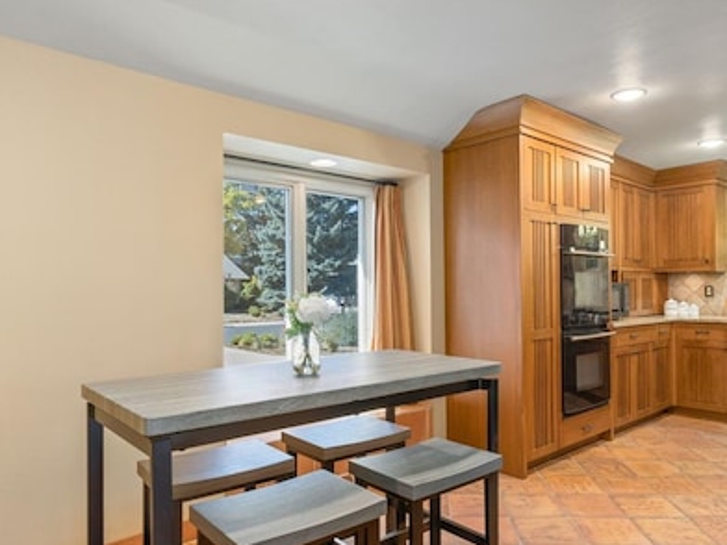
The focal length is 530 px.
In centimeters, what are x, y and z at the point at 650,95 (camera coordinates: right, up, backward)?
(178, 109, -320)

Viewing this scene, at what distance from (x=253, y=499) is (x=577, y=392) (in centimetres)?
286

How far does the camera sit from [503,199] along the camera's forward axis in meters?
3.43

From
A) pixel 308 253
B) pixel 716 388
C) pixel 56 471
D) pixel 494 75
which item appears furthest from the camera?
pixel 716 388

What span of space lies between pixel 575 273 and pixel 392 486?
2.59 metres

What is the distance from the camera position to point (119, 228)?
2.48 metres

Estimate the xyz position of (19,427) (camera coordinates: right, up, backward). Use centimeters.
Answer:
(-137, -62, -221)

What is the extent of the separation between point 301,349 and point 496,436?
0.81m

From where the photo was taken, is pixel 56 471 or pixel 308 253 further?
pixel 308 253

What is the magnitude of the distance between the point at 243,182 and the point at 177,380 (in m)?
1.81

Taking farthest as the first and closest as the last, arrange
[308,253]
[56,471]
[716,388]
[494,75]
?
[716,388]
[308,253]
[494,75]
[56,471]

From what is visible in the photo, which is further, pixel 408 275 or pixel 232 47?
pixel 408 275

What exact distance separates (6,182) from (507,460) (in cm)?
307

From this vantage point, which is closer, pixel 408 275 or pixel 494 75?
pixel 494 75

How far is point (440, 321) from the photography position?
380 cm

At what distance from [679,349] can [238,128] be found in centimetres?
433

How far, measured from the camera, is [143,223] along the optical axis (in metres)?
2.55

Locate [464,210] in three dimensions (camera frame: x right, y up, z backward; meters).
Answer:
(0.72, 0.43, -3.71)

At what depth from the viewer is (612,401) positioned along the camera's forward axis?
4.01 m

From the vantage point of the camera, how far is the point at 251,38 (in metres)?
2.52

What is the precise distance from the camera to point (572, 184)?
146 inches

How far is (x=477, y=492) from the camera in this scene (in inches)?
123

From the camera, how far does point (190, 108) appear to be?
2.71m
